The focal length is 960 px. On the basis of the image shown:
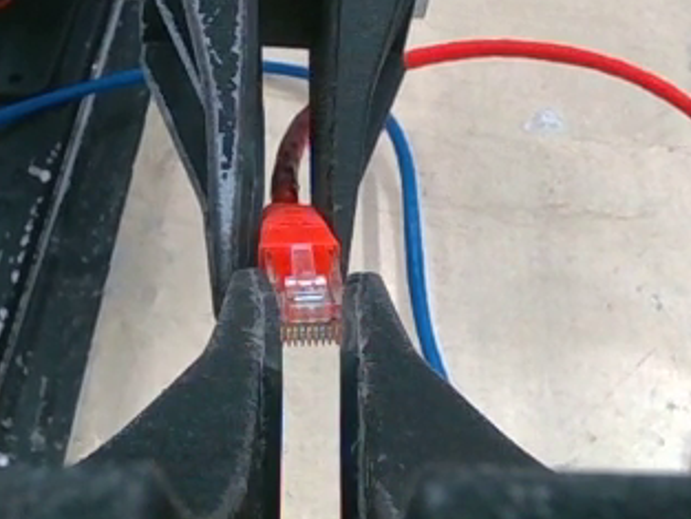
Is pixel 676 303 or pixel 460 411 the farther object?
pixel 676 303

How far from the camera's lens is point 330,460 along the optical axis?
0.089 m

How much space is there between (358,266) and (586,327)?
9.1 cm

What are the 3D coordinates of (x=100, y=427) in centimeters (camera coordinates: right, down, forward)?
(-8.9, 6.0, 35.0)

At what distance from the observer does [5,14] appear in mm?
454

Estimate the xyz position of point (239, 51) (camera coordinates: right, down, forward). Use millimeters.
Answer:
(-19, -37, 168)

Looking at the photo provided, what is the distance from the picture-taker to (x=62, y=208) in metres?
0.406

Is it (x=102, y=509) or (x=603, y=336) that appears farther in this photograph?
(x=603, y=336)

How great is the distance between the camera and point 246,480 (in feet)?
0.276

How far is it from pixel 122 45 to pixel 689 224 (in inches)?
10.75

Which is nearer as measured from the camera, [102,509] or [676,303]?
[102,509]

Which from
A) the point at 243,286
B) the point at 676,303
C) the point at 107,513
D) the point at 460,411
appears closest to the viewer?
the point at 107,513

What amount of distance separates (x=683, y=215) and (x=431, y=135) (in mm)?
111

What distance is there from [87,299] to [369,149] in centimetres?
22.9

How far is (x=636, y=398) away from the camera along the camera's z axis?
351 millimetres

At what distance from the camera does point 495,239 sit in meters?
0.391

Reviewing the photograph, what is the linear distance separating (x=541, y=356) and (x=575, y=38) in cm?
17.4

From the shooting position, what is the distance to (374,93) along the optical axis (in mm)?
191

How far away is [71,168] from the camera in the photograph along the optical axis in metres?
0.418

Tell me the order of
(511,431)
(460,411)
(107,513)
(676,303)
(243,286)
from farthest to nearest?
1. (676,303)
2. (511,431)
3. (243,286)
4. (460,411)
5. (107,513)

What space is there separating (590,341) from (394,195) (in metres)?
0.100

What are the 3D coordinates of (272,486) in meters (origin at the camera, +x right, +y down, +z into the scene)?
(-0.006, 0.019, 0.081)

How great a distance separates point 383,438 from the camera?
0.094 metres
